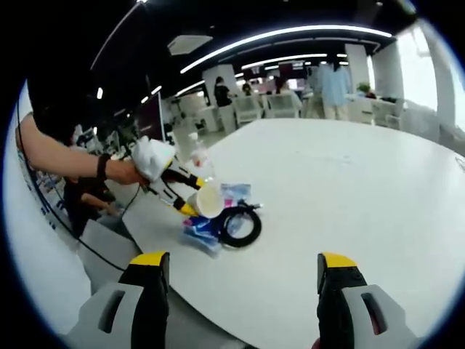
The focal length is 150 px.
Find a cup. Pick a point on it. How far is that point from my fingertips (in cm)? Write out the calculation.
Where the fingertips would meet: pixel (251, 244), depth ≈ 12.8 cm
Cup: pixel (207, 201), depth ≈ 32.6 cm
Forward = object depth - fingertip depth = 32.6 - 12.8 = 19.8 cm
Right of the fingertips ≈ -7.9 cm
Down from the fingertips ≈ -1.2 cm
Total distance = sqrt(forward^2 + right^2 + down^2) = sqrt(19.8^2 + (-7.9)^2 + (-1.2)^2) = 21.4 cm
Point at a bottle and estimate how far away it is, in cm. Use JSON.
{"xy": [199, 155], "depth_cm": 49.3}
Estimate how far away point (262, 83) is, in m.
2.988
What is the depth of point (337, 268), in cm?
6.5
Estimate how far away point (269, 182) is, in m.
0.460
